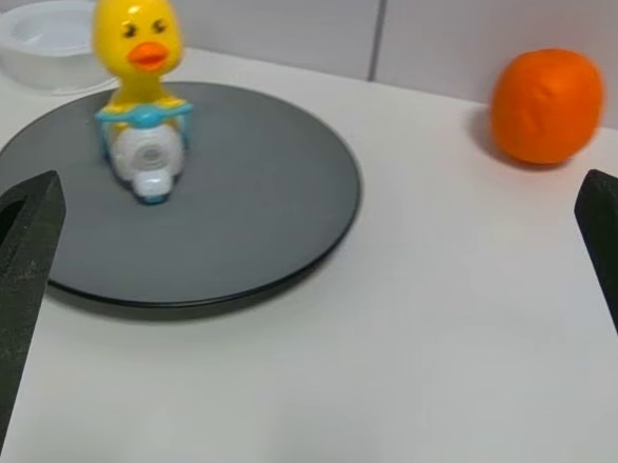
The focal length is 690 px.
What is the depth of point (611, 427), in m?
0.32
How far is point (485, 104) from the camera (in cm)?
56.4
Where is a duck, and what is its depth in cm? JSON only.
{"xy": [139, 35], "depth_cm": 38.9}
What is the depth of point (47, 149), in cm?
46.1
